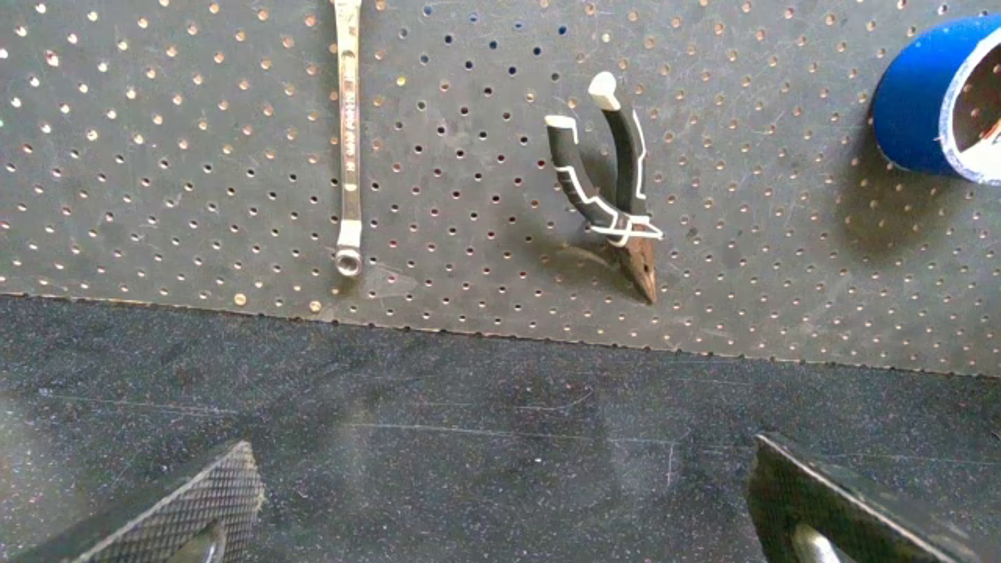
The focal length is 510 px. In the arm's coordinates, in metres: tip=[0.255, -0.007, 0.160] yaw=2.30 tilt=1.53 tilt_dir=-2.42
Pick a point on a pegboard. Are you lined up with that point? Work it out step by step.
Pegboard: at (829, 265)
Going straight down, the gripper lands: below the image
Error right in the image: about 0.238 m
Error up in the image: about 0.268 m
Image right, in the arm's axes = (cos(yaw), sin(yaw)) = (cos(2.30), sin(2.30)) = (-0.666, 0.746)
Image up, in the arm's axes = (-sin(yaw), cos(yaw)) = (-0.746, -0.666)
Move = error right * image right + error up * image up = 0.238 * (-0.666, 0.746) + 0.268 * (-0.746, -0.666) = (-0.358, -0.001) m
Target = tip + move = (0.255, -0.007) + (-0.358, -0.001) = (-0.103, -0.008) m
Length of the move = sqrt((-0.358)^2 + (-0.001)^2) = 0.358 m
Lined up (within 0.02 m)? 0.358 >= 0.02, so no
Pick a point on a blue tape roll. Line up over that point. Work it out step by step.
Blue tape roll: at (926, 77)
Going straight down, the gripper lands: below the image
Error right in the image: about 0.223 m
Error up in the image: about 0.253 m
Image right, in the arm's axes = (cos(yaw), sin(yaw)) = (cos(2.30), sin(2.30)) = (-0.666, 0.746)
Image up, in the arm's axes = (-sin(yaw), cos(yaw)) = (-0.746, -0.666)
Move = error right * image right + error up * image up = 0.223 * (-0.666, 0.746) + 0.253 * (-0.746, -0.666) = (-0.337, -0.002) m
Target = tip + move = (0.255, -0.007) + (-0.337, -0.002) = (-0.082, -0.009) m
Length of the move = sqrt((-0.337)^2 + (-0.002)^2) = 0.337 m
Lined up before moving (within 0.02 m)? 0.337 >= 0.02, so no
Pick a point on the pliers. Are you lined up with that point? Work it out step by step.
Pliers: at (613, 208)
Going straight down, the gripper lands: below the image
Error right in the image: about 0.064 m
Error up in the image: about 0.222 m
Image right, in the arm's axes = (cos(yaw), sin(yaw)) = (cos(2.30), sin(2.30)) = (-0.666, 0.746)
Image up, in the arm's axes = (-sin(yaw), cos(yaw)) = (-0.746, -0.666)
Move = error right * image right + error up * image up = 0.064 * (-0.666, 0.746) + 0.222 * (-0.746, -0.666) = (-0.208, -0.100) m
Target = tip + move = (0.255, -0.007) + (-0.208, -0.100) = (0.047, -0.107) m
Length of the move = sqrt((-0.208)^2 + (-0.100)^2) = 0.231 m
Lined up (within 0.02 m)? 0.231 >= 0.02, so no
